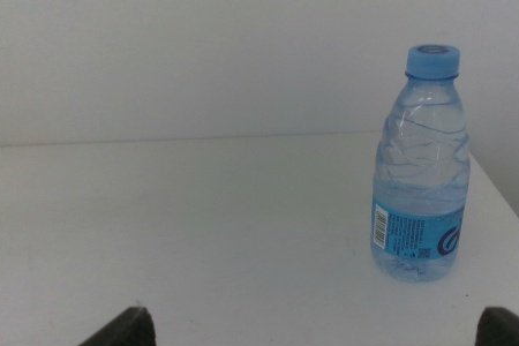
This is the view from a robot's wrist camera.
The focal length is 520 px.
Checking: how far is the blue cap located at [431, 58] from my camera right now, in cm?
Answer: Around 30.9 cm.
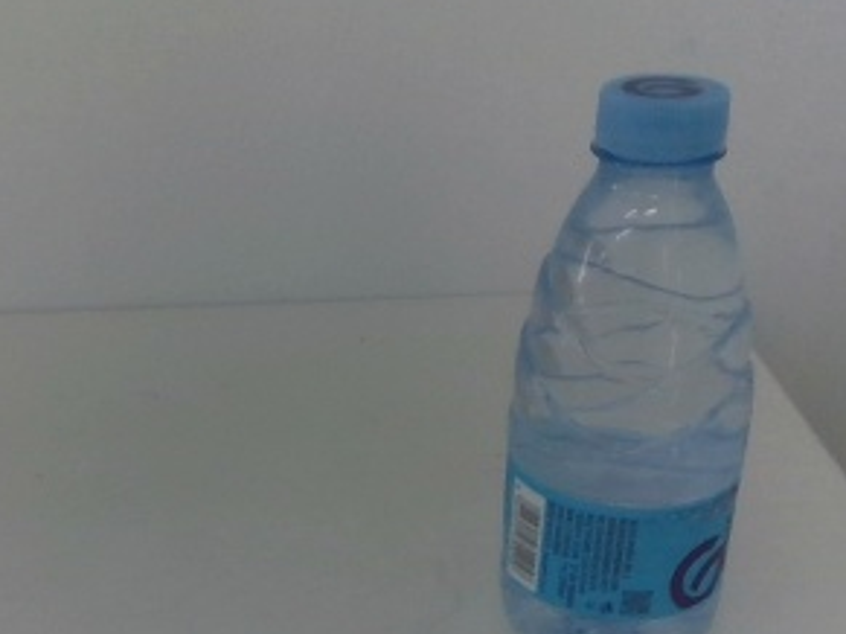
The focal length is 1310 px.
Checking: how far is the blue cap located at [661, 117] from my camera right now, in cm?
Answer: Around 31.0 cm.
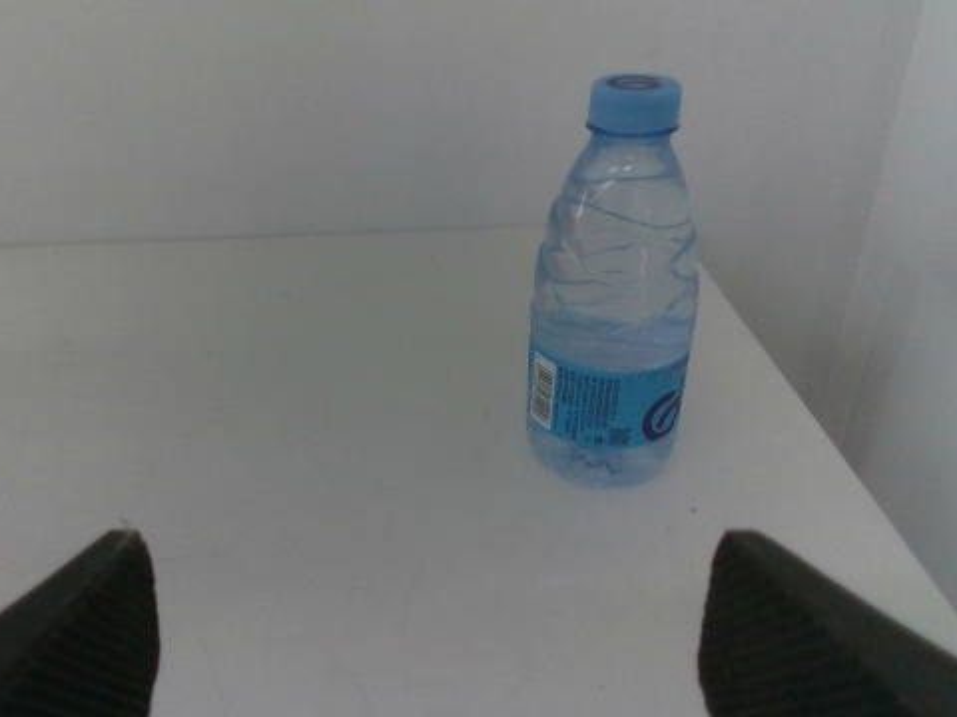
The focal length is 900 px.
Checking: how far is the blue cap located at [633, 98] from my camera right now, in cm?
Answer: Around 30.8 cm.
